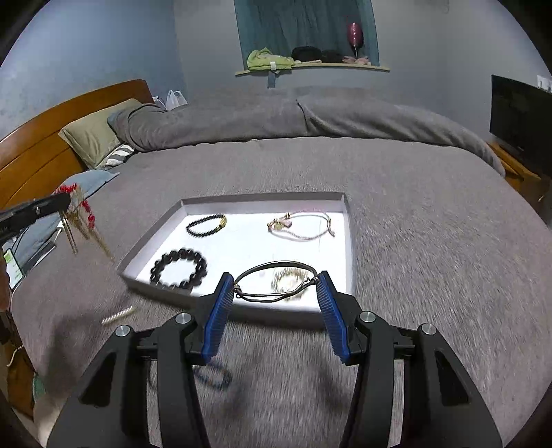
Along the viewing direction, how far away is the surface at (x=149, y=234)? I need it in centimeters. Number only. 30
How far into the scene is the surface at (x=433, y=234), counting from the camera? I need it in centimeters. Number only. 24
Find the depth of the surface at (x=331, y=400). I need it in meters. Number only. 0.12
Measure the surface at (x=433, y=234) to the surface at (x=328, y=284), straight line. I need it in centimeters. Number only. 24
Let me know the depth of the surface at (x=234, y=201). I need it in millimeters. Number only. 344
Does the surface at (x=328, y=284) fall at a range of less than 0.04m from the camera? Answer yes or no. no
